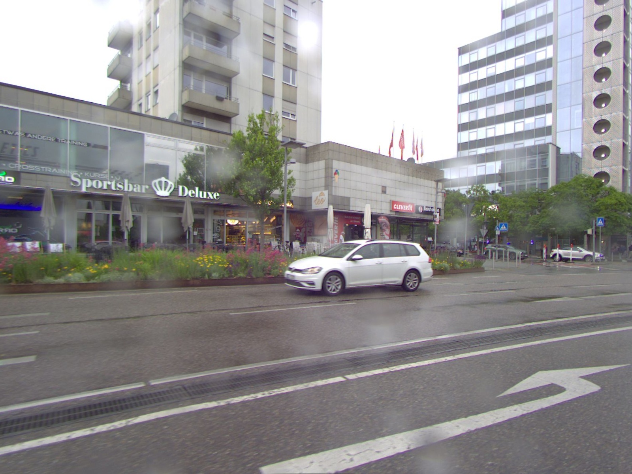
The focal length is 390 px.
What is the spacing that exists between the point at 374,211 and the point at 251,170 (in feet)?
40.4

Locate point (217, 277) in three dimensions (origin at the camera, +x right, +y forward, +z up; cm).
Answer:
(-288, 1140, -115)

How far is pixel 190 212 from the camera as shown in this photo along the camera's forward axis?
20.1 meters

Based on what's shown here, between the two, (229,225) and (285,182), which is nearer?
(285,182)

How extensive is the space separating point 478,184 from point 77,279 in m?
64.3

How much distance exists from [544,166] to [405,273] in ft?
196

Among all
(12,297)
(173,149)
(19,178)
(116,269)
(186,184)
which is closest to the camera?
(12,297)

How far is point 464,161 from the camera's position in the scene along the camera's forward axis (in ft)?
226

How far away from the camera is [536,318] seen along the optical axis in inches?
285

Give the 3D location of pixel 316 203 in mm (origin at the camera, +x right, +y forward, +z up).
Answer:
(5, 27894, 2336)

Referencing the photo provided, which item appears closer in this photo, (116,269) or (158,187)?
(116,269)

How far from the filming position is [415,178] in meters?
34.3

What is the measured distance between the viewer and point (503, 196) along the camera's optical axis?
5804cm

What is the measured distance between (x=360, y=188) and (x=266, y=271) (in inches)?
714

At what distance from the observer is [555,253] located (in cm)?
3550

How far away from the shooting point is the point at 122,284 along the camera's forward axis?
33.5ft

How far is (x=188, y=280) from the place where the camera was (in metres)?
11.0

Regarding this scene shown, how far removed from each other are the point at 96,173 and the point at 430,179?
27.1 m

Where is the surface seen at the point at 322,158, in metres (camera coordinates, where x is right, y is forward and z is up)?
(0.44, 27.50, 5.31)

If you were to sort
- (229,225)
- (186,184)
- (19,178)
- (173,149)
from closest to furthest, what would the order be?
(19,178) < (173,149) < (186,184) < (229,225)

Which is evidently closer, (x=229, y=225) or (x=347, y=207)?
(x=347, y=207)

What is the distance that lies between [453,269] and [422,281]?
629cm

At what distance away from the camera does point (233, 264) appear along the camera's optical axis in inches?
488
